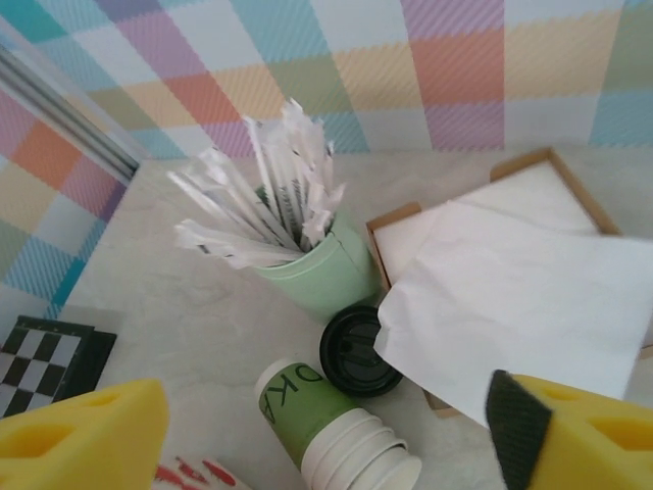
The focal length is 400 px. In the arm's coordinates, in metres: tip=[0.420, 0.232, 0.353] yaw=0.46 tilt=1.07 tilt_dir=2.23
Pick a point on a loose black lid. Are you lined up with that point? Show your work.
Loose black lid: at (356, 349)
Spot straight below the gripper: (456, 475)
Error right in the image: about -0.079 m
Error up in the image: about 0.117 m
Image right, in the arm's axes = (cos(yaw), sin(yaw)) = (cos(0.46), sin(0.46)) = (0.896, 0.444)
Image up, in the arm's axes = (-sin(yaw), cos(yaw)) = (-0.444, 0.896)
Move = error right * image right + error up * image up = -0.079 * (0.896, 0.444) + 0.117 * (-0.444, 0.896) = (-0.123, 0.070) m
Goal = tip + move = (0.420, 0.232) + (-0.123, 0.070) = (0.297, 0.302) m
Distance to move = sqrt((-0.123)^2 + 0.070^2) = 0.142 m
Lined up (within 0.02 m)? 0.142 >= 0.02, so no
